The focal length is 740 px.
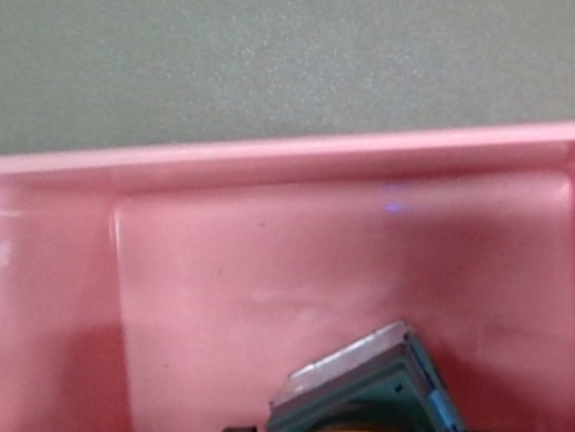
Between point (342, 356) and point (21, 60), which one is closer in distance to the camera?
point (342, 356)

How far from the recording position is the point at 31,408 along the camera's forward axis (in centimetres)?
17.0

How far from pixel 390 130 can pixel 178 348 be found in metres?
0.084

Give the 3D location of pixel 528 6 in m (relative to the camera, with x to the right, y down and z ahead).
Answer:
(0.065, -0.057, 0.192)

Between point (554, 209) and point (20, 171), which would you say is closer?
point (20, 171)

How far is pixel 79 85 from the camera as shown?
0.703 feet

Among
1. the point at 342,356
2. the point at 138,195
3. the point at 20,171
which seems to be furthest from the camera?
the point at 138,195

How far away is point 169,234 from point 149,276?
0.042 feet

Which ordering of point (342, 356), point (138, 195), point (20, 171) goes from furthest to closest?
1. point (138, 195)
2. point (342, 356)
3. point (20, 171)

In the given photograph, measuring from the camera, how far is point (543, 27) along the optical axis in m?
0.192

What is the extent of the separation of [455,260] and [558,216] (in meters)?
0.031

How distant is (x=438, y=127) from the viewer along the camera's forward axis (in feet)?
0.652

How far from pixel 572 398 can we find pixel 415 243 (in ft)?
0.202

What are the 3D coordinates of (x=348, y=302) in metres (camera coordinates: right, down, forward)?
(0.017, 0.024, 0.204)

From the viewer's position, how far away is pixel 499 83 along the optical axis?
195 mm

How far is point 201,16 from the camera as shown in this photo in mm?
207

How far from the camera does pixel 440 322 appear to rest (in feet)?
0.658

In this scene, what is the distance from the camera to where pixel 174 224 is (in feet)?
0.686

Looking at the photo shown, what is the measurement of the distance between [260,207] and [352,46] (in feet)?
0.165

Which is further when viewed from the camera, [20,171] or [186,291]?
[186,291]

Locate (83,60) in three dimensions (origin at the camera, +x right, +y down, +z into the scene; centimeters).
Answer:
(-5.5, -4.3, 21.4)

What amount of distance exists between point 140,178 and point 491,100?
3.69 inches

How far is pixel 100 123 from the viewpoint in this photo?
214 mm
